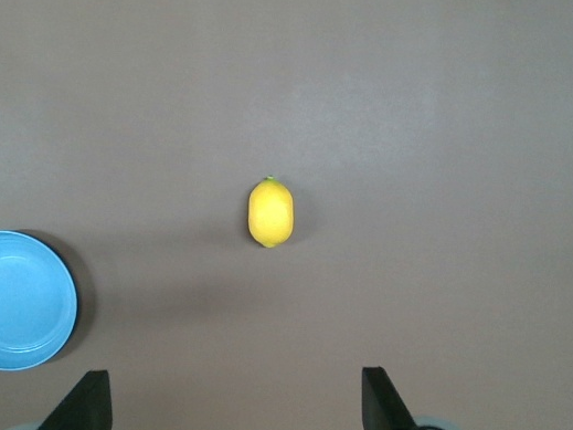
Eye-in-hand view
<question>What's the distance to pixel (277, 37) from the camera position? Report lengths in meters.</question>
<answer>0.572m.</answer>
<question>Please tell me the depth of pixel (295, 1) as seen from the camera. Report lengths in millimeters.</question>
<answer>568mm or so.</answer>
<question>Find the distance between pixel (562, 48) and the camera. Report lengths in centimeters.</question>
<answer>Its depth is about 58.7cm.</answer>
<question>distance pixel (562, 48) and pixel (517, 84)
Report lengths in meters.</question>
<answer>Roughly 0.075m.</answer>
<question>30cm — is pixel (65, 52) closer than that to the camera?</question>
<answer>no</answer>
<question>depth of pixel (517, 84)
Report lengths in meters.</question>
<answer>Approximately 0.589m.</answer>
